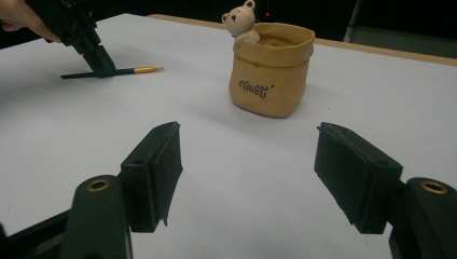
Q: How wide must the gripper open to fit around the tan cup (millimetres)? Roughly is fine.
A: 72
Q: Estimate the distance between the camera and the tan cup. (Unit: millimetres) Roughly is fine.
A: 225
